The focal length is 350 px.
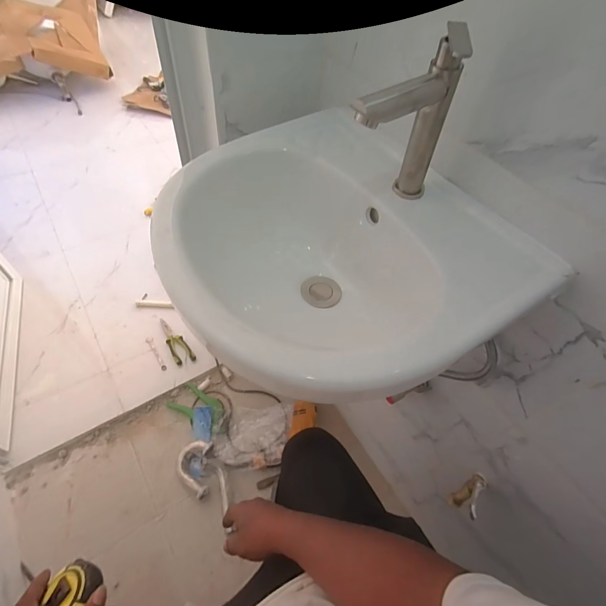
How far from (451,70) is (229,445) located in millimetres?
1030

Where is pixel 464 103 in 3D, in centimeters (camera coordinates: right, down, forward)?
(19.2, -23.7, 41.4)

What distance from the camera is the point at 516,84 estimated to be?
36.1cm

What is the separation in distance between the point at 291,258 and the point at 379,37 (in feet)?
1.06

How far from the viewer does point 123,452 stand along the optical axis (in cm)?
101.4

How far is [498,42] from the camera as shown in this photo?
369mm

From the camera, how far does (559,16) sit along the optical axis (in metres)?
0.32

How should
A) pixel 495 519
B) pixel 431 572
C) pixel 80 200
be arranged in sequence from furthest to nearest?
pixel 80 200 → pixel 495 519 → pixel 431 572

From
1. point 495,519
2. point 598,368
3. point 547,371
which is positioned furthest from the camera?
point 495,519

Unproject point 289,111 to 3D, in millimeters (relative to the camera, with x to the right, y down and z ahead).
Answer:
(-23, -328, 596)

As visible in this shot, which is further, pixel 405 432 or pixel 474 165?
pixel 405 432

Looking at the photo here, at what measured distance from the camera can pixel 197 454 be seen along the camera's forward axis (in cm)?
100.1

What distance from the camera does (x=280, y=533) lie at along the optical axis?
18.52 inches

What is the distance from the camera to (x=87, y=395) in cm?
107.9

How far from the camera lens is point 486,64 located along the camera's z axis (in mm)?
384

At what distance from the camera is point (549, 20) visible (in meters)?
0.33

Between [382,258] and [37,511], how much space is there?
1.12 meters

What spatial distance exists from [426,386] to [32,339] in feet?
4.33

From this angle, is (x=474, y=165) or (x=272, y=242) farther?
(x=272, y=242)

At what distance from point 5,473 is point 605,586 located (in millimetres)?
1311

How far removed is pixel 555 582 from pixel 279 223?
77.1 cm

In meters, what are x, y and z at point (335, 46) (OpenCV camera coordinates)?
(0.050, -0.392, 0.533)

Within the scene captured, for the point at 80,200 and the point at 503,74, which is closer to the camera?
the point at 503,74
